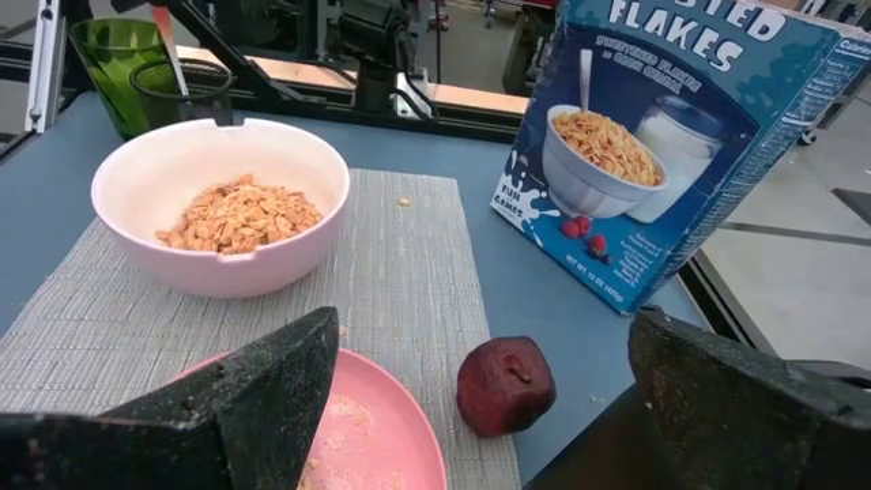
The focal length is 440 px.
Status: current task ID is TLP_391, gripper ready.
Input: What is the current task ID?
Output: TLP_391
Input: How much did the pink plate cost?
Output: The photo doesn't show what the plate cost, so I can't tell.
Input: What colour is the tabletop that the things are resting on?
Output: The tabletop is a greyish blue.
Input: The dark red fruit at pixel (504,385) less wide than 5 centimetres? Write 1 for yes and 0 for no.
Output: 0
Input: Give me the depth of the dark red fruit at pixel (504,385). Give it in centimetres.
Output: 27.3 centimetres.
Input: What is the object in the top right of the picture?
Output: It is a blue cardboard cereal box.
